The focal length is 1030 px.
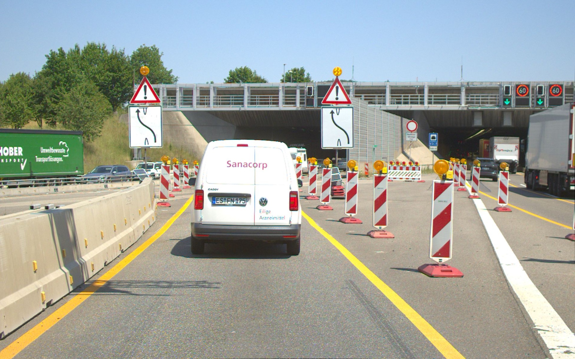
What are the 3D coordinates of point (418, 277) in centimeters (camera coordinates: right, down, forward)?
(175, 133, 1350)

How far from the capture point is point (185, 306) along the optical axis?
10623 mm

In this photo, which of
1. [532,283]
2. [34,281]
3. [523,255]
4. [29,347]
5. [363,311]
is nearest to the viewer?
[29,347]

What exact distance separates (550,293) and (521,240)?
8.68 metres

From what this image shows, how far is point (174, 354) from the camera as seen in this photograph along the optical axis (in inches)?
314

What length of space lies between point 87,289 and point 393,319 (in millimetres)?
3943

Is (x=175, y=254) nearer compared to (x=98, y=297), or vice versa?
(x=98, y=297)

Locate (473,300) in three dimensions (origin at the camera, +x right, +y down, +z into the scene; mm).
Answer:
(2054, 1357, 11236)

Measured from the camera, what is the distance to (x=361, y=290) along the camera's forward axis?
11859mm

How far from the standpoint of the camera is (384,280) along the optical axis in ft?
42.9

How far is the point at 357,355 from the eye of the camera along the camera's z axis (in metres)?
8.02

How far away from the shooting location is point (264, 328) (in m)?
9.32

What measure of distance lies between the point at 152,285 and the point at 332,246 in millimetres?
6313

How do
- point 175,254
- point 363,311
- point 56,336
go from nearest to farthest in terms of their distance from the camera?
point 56,336 → point 363,311 → point 175,254

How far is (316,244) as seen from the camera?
60.8ft

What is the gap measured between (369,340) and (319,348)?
2.12 ft

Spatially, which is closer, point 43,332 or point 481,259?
point 43,332

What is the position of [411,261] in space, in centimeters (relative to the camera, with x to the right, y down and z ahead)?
(192, 129, 1566)

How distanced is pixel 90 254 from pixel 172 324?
3577mm

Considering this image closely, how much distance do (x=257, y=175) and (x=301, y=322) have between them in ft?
19.4

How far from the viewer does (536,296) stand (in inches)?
470

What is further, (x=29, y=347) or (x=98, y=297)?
(x=98, y=297)

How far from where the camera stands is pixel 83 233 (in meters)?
12.3
